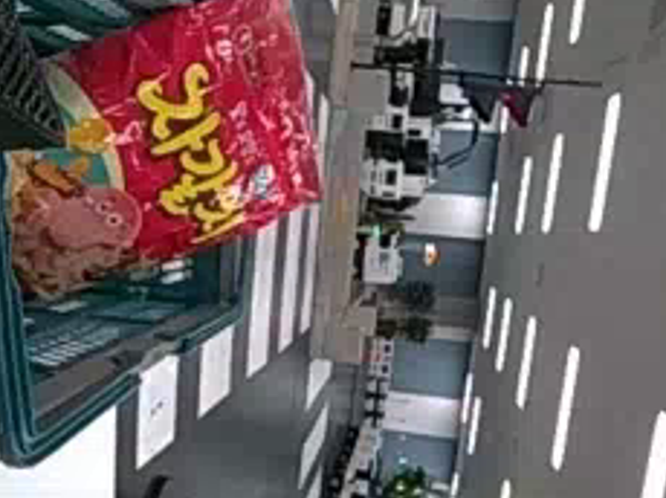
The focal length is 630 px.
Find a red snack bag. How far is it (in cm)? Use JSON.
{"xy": [183, 169], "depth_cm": 37.8}
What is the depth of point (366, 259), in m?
9.180
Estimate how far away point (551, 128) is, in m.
8.699
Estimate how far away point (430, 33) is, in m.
8.665
